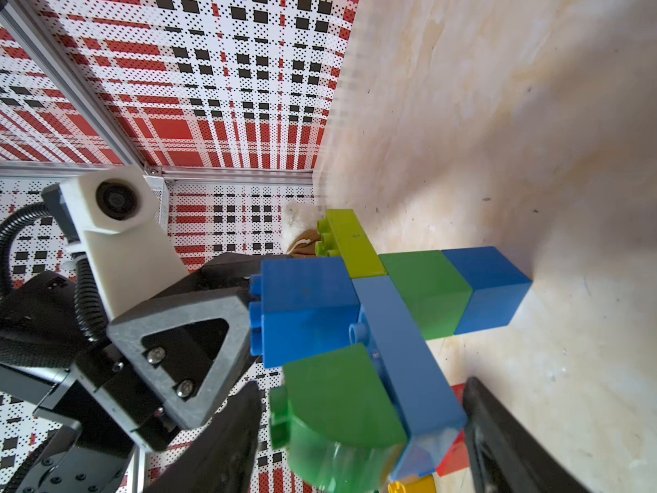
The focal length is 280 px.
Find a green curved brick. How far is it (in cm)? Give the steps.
Pixel: (334, 420)
Opposite edges: (286, 446), (389, 400)
Size in pixels = √((389 − 286)² + (446 − 400)²) = 113 px
Real size ≈ 3.2 cm
Depth = focal length × real size ÷ size in pixels = 280 × 3.2 ÷ 113 = 7.9 cm
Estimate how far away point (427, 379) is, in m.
0.088
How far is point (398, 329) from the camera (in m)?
0.102
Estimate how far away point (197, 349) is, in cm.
14.9
